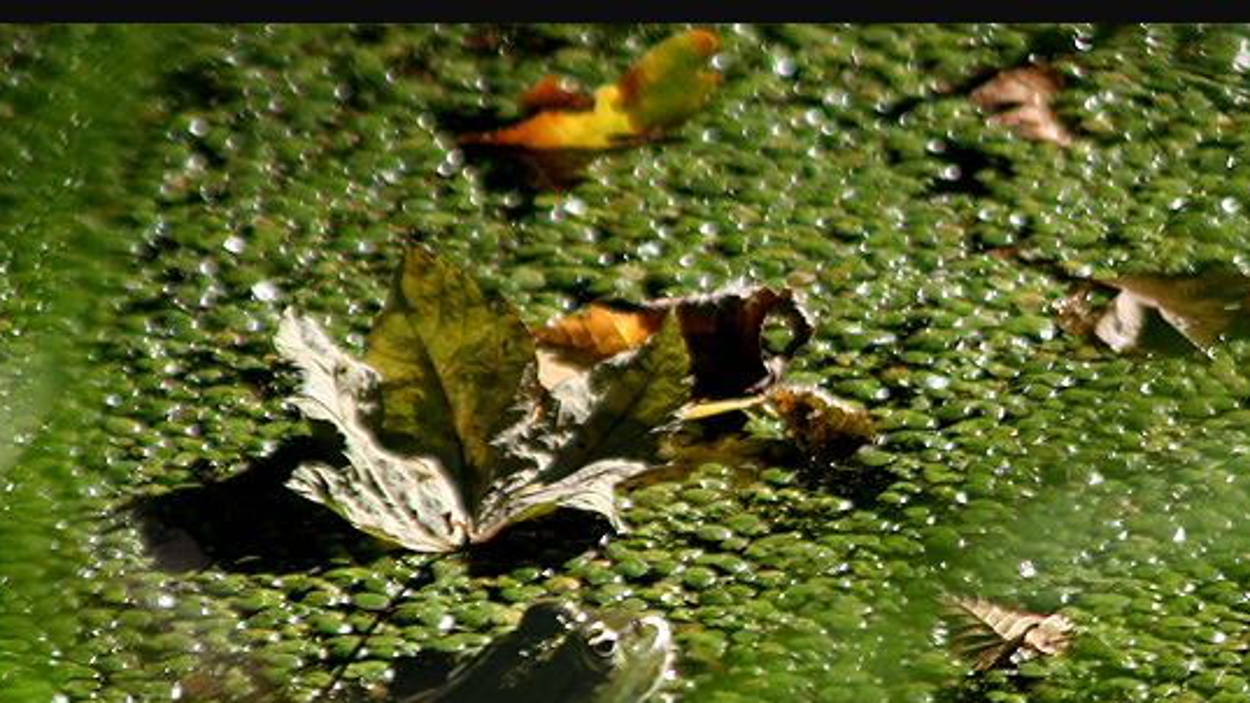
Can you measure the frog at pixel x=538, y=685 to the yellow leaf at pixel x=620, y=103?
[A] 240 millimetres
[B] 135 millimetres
[A] 240 millimetres
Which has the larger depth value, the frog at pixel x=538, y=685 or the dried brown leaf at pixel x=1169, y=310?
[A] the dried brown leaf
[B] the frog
[A] the dried brown leaf
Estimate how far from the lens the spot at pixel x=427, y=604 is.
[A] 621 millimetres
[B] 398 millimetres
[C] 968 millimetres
[A] 621 millimetres
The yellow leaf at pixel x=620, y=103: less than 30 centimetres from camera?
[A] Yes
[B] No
[B] No
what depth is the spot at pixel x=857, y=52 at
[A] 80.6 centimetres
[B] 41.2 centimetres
[A] 80.6 centimetres
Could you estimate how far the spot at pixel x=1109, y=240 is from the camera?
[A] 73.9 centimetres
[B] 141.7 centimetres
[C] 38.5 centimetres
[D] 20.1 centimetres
[A] 73.9 centimetres
